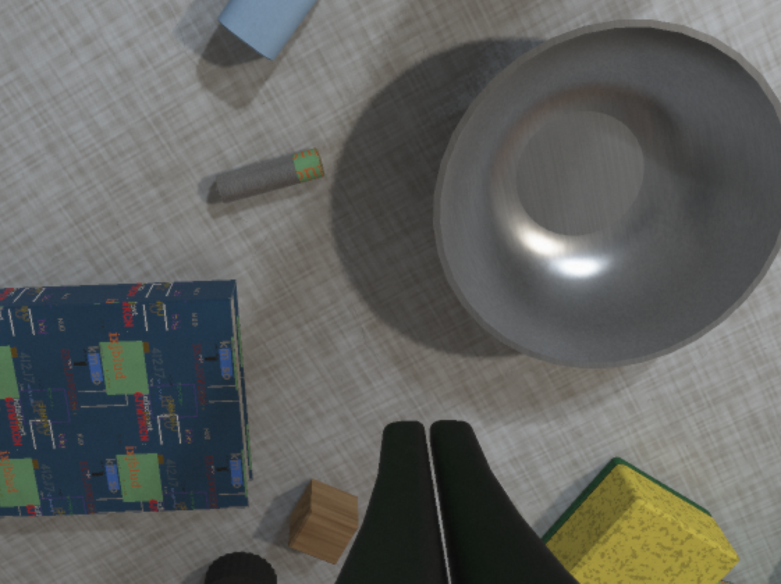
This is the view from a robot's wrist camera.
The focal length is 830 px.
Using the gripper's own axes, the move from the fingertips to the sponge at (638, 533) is 14.1 cm right, 24.1 cm down and 24.1 cm forward.
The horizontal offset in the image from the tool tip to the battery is 4.6 cm left.
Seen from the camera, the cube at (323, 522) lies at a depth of 43.9 cm.
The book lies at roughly 41.3 cm from the camera.
